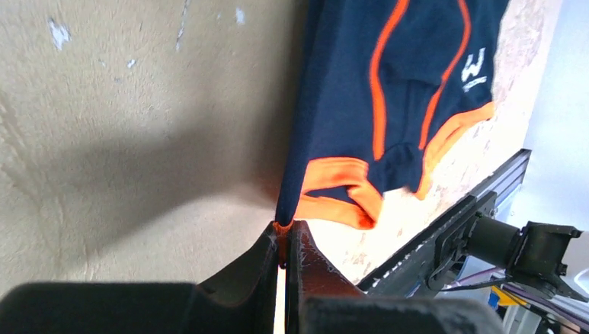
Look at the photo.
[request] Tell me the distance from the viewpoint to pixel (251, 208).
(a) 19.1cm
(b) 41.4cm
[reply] a
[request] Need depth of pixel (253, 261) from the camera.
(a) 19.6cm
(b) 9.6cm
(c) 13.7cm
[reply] b
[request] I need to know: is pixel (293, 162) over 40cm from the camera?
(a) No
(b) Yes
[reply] a
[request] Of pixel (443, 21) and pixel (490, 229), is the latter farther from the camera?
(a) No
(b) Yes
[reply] b
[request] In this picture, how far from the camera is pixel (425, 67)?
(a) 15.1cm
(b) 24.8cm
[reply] b
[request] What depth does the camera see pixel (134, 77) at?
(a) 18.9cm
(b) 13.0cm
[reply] b
